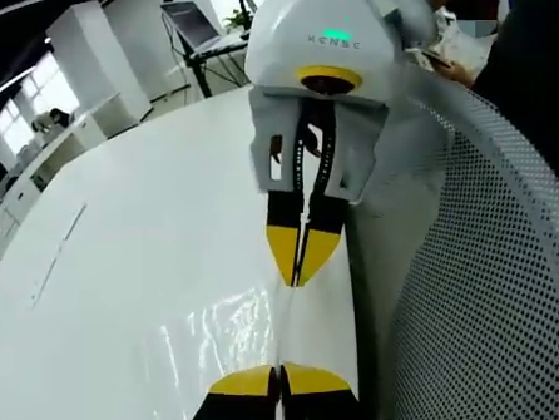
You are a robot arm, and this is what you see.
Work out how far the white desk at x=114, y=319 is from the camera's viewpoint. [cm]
27 cm
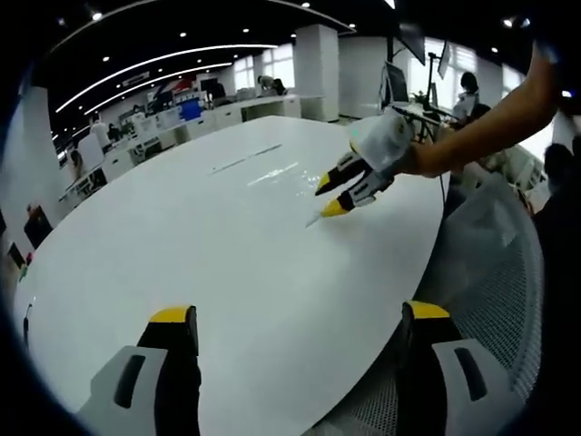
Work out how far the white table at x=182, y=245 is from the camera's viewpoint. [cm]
31 cm
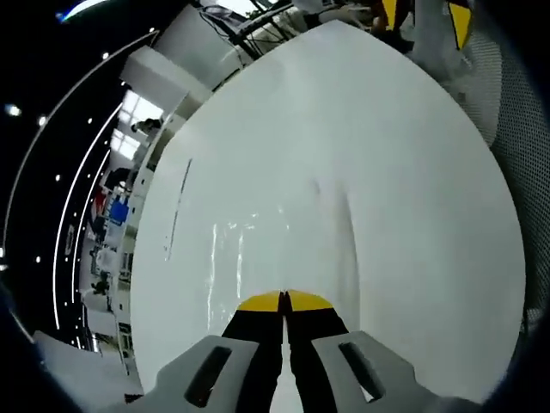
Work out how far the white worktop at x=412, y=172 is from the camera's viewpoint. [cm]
13 cm
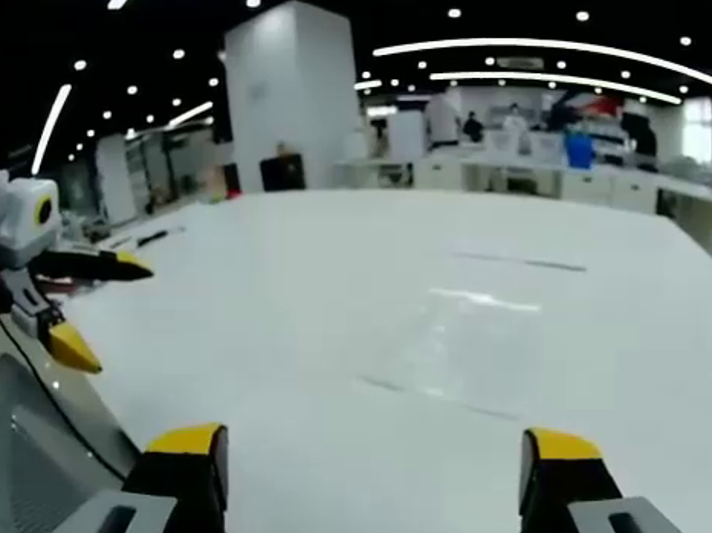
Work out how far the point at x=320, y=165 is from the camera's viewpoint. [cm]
280 cm
